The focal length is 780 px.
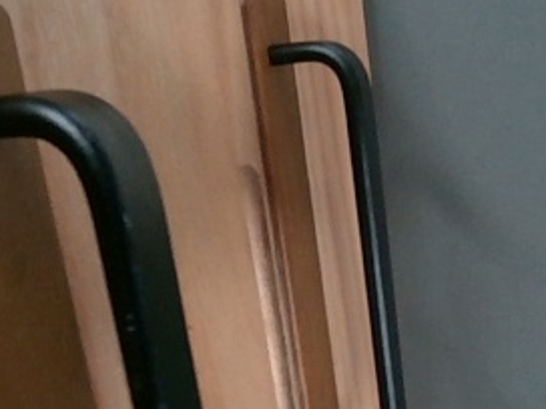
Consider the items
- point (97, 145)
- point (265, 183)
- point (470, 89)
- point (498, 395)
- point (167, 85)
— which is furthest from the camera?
point (498, 395)

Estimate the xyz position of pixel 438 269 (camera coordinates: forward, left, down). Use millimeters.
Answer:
(402, -87, 35)

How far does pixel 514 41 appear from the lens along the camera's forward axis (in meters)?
0.362

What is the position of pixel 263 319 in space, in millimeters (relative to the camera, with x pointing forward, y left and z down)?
(257, 3, 39)

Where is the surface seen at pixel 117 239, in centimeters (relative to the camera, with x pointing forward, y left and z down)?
(12.7, 2.5, 0.6)

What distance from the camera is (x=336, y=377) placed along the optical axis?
0.308 m

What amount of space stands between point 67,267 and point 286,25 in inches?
6.06

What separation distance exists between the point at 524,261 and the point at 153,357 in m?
0.292

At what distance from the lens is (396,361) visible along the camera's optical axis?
0.281 m

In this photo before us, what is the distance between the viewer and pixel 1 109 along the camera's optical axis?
5.20 inches

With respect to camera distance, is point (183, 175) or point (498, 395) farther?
point (498, 395)

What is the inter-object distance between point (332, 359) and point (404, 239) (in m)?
0.121

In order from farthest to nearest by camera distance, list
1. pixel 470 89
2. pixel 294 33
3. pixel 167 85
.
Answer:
pixel 470 89, pixel 294 33, pixel 167 85

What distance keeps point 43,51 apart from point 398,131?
0.255 m

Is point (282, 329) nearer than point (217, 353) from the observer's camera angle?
No

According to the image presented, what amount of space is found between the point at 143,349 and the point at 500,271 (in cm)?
29.4

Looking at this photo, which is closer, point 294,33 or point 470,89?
point 294,33

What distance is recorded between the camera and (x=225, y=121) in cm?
24.1

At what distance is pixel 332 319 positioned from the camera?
30.7cm

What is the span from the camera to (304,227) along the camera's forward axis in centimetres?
28.6

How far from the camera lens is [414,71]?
1.264 ft

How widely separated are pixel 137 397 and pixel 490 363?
0.308m

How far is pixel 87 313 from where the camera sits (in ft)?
0.541
